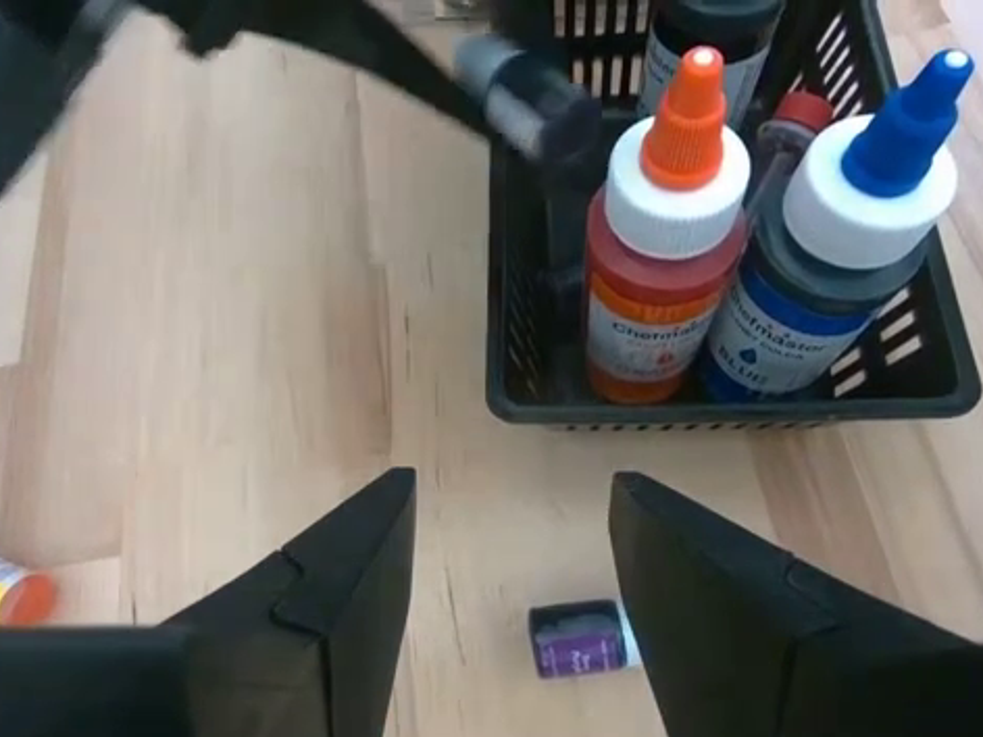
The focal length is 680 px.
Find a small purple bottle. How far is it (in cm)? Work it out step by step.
Pixel: (577, 638)
Endpoints: (578, 603), (588, 673)
Span in pixels = √((588 - 578)² + (673 - 603)²) = 71 px
Actual span ≈ 1.8 cm
Distance from the camera = focal length · actual span / span in pixels = 680 · 1.8 / 71 = 17.2 cm
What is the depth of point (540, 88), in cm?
15.4
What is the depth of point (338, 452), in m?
0.225
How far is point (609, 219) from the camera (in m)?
0.144
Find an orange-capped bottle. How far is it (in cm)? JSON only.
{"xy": [661, 230], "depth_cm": 13.3}
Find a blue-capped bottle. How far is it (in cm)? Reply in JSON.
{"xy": [854, 230], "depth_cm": 12.7}
